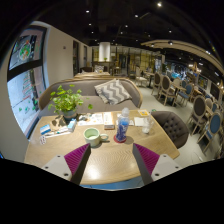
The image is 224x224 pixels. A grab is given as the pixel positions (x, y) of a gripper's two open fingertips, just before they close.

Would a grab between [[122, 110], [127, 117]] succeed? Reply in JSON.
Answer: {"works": true}

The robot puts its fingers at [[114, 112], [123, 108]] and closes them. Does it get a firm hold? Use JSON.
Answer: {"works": false, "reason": "misses"}

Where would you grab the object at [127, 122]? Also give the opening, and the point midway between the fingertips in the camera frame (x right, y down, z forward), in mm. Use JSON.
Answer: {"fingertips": [[118, 114], [131, 112]], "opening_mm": 82, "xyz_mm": [68, 12, 469]}

